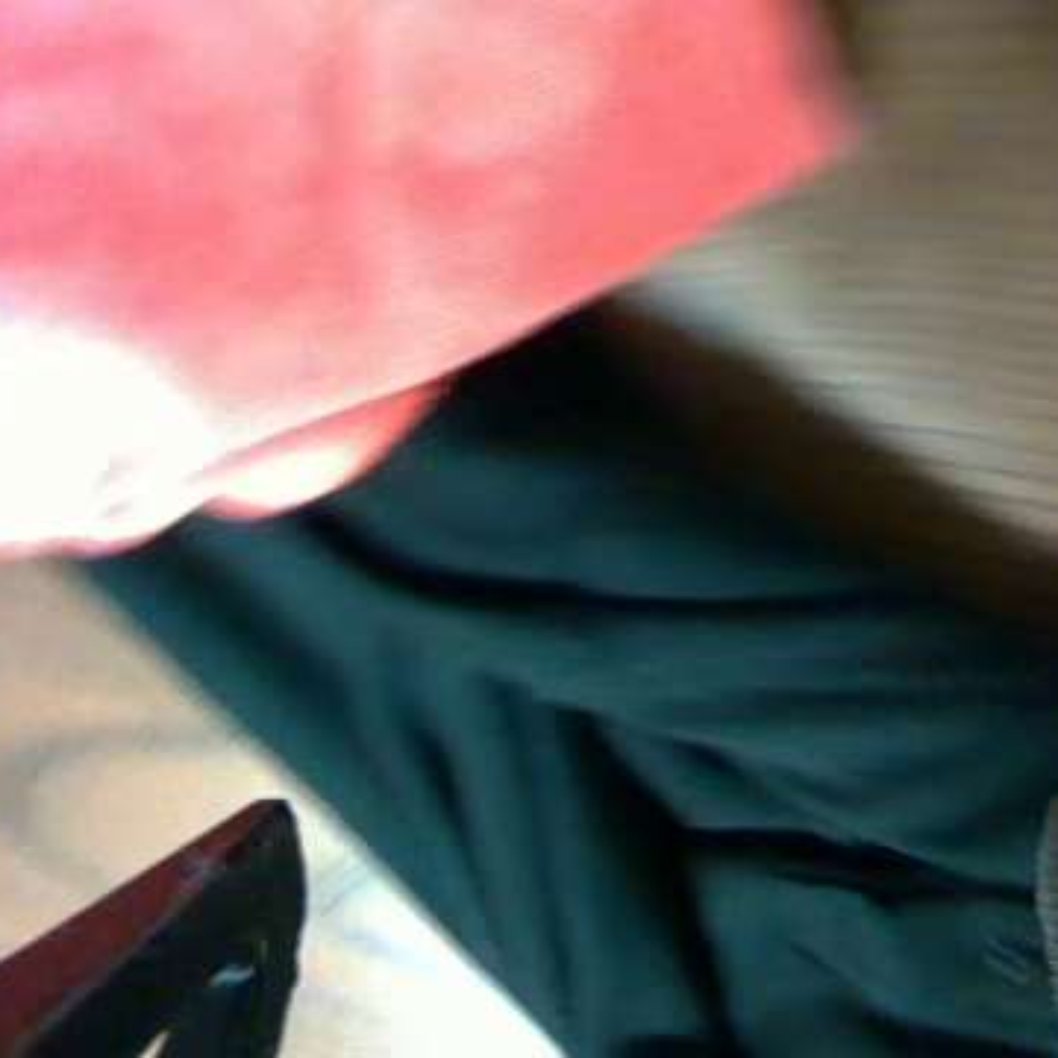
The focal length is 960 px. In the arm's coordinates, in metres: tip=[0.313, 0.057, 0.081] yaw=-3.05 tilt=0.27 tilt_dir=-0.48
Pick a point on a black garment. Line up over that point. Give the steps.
Black garment: at (695, 759)
Going straight down, the gripper lands at: (774, 577)
Gap right in the picture ≈ -0.016 m
Gap up in the picture ≈ -0.043 m
Picture right, in the arm's axes = (cos(yaw), sin(yaw)) = (cos(-3.05), sin(-3.05)) = (-0.996, -0.091)
Picture up, in the arm's axes = (-sin(yaw), cos(yaw)) = (0.091, -0.996)
Move = gap right × picture right + gap up × picture up = -0.016 × (-0.996, -0.091) + (-0.043) × (0.091, -0.996) = (0.012, 0.044) m
New position = tip + move = (0.313, 0.057) + (0.012, 0.044) = (0.325, 0.101) m
Distance to move = √(0.012² + 0.044²) = 0.046 m
Already lined up (within 0.02 m)? 0.046 ≥ 0.02, so no
